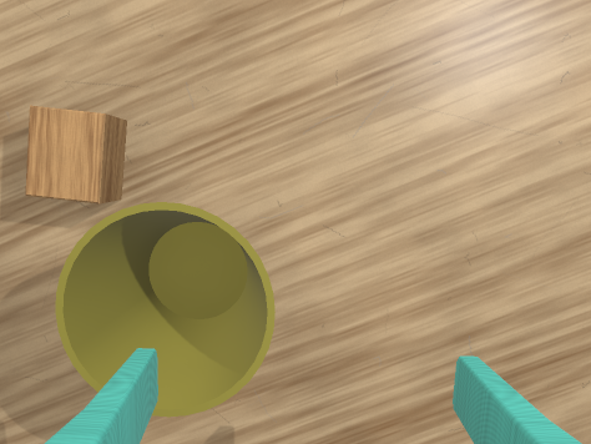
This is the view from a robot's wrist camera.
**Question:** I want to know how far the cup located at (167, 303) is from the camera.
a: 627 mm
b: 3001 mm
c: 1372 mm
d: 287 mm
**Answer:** d

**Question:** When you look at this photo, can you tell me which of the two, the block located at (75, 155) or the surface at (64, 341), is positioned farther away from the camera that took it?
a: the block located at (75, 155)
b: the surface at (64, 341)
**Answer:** a

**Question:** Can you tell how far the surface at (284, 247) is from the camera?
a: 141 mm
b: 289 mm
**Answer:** b

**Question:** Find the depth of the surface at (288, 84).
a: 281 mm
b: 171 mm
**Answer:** a

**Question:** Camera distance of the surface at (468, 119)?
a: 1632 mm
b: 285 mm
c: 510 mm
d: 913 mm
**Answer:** b

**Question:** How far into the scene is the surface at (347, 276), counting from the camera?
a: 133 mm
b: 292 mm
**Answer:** b

